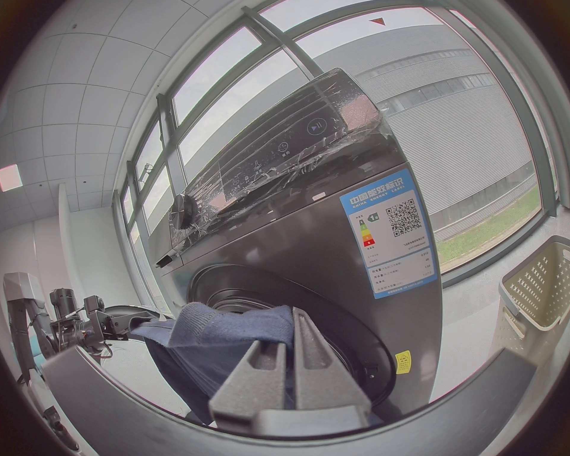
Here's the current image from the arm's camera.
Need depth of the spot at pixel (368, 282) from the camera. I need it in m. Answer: Roughly 0.138 meters
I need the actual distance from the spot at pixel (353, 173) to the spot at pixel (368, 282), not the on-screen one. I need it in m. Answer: Roughly 0.105 meters
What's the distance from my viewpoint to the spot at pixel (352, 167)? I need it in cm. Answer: Roughly 12.5 centimeters
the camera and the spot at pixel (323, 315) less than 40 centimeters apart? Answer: Yes
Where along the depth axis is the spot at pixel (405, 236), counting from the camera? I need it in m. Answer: Roughly 0.116 meters
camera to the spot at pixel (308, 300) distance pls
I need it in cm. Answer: Roughly 17.7 centimeters
